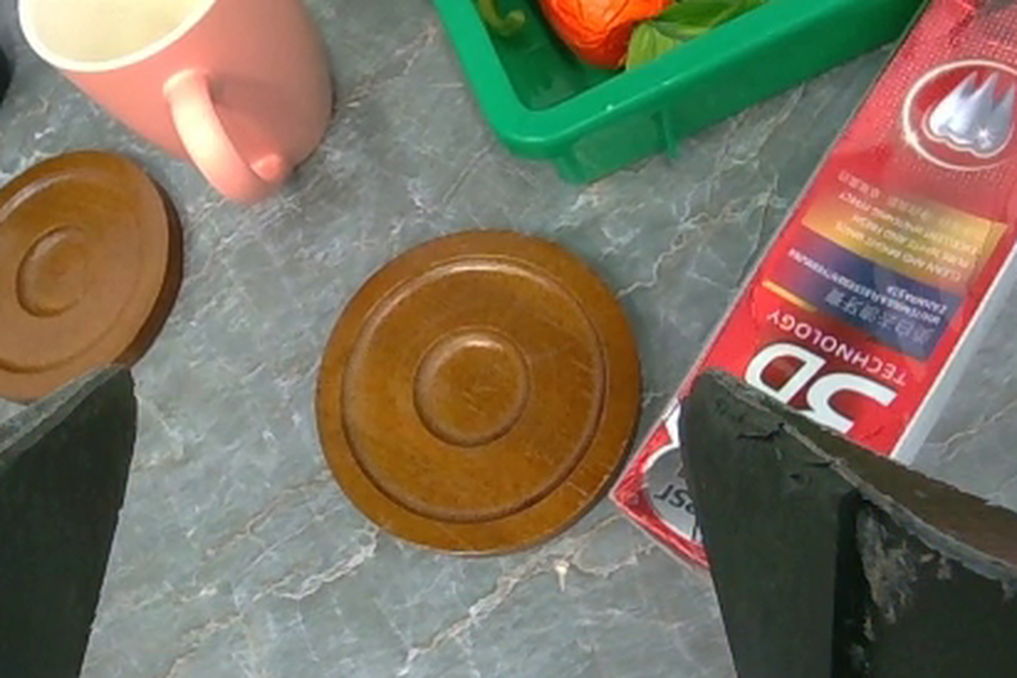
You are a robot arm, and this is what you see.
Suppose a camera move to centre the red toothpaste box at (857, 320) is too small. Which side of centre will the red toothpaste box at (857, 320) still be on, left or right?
right

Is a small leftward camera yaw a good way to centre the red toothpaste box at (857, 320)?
no

